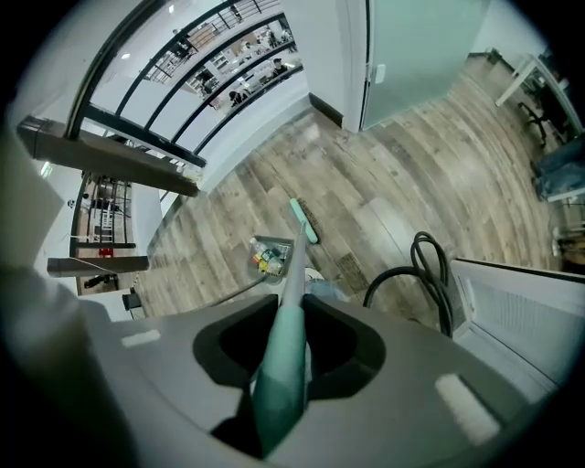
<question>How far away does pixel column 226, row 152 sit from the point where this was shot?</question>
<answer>About 0.794 meters</answer>
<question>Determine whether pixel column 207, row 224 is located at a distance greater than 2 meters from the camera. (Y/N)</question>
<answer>N</answer>
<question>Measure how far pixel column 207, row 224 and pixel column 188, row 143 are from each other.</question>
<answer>About 0.586 meters</answer>
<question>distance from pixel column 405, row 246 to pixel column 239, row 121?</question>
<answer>About 1.263 meters</answer>
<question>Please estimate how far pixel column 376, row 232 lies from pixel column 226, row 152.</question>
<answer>About 1.007 meters</answer>
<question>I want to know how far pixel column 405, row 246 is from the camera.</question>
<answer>About 0.556 meters</answer>
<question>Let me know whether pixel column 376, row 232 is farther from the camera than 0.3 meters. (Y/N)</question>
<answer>Y</answer>
